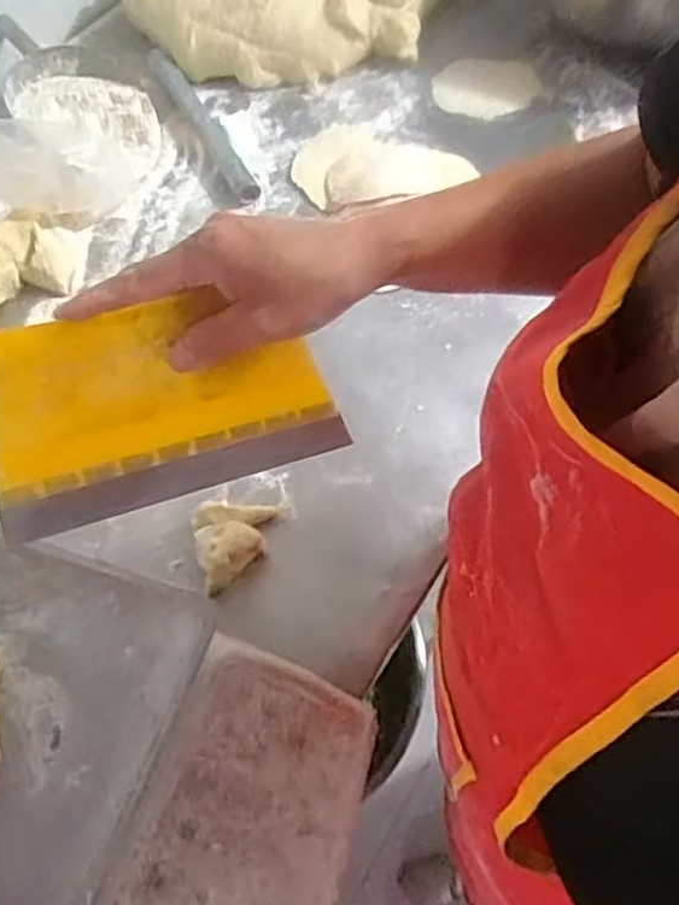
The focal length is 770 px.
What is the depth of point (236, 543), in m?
0.57
